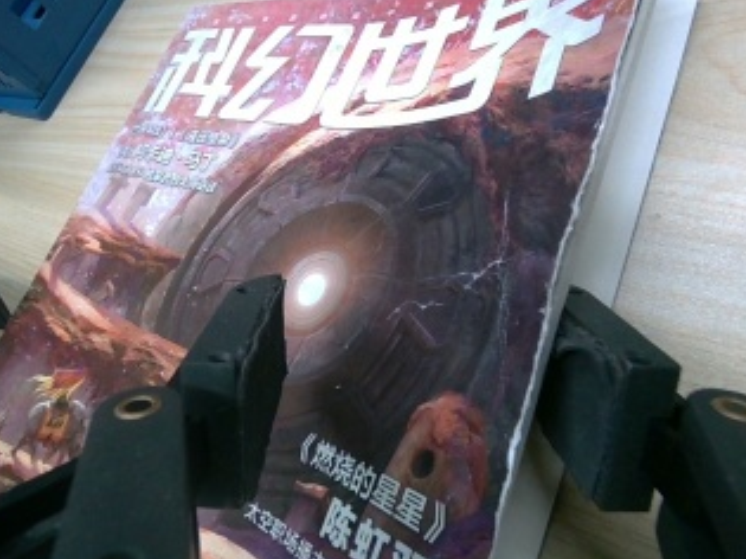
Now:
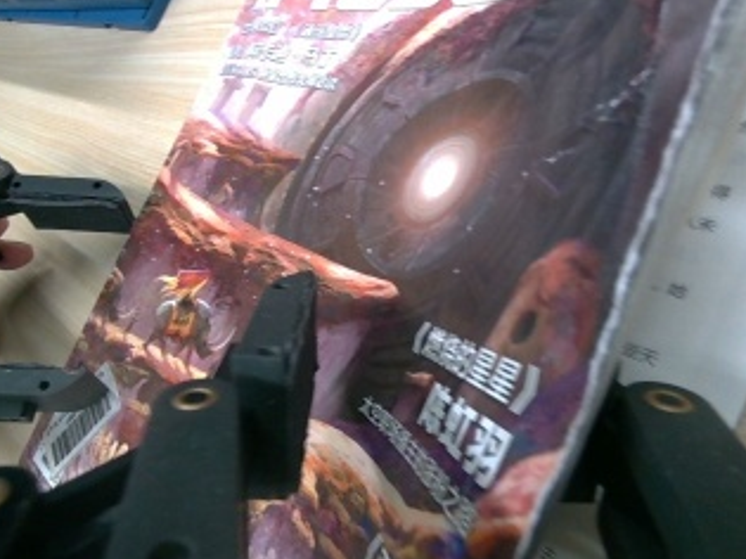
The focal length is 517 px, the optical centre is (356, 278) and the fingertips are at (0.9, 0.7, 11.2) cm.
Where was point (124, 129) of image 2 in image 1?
[8, 216]
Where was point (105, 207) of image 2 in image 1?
out of view
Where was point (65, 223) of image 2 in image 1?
out of view
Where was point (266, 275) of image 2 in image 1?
[145, 374]
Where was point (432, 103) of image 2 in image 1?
[303, 214]
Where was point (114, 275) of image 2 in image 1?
out of view
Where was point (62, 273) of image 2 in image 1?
out of view
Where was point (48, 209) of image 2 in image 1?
out of view
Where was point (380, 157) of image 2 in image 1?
[255, 261]
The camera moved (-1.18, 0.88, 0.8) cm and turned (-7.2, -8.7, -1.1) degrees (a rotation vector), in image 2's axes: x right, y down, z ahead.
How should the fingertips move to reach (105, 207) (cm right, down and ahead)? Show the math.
Same point in image 1: out of view, so can't triangulate
Depth: about 18.4 cm
Right of the camera = (x - centre x) * depth / focal length = (105 - 356) * 18.4 / 517 = -8.9 cm
Down from the camera = (y - centre y) * depth / focal length = (207 - 278) * 18.4 / 517 = -2.5 cm
From the fingertips = (right, down, depth) - fingertips = (-8.9, -2.5, 18.4) - (0.9, 0.7, 11.2) = (-9.8, -3.2, 7.2) cm
Between the fingers? no
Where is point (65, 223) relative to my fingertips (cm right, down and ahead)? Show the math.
Same point in image 1: out of view, so can't triangulate
Depth: about 19.6 cm
Right of the camera: about -11.2 cm
Down from the camera: about -2.1 cm
From the fingertips = (right, down, depth) - fingertips = (-11.2, -2.1, 19.6) - (0.9, 0.7, 11.2) = (-12.1, -2.8, 8.4) cm
Between the fingers? no
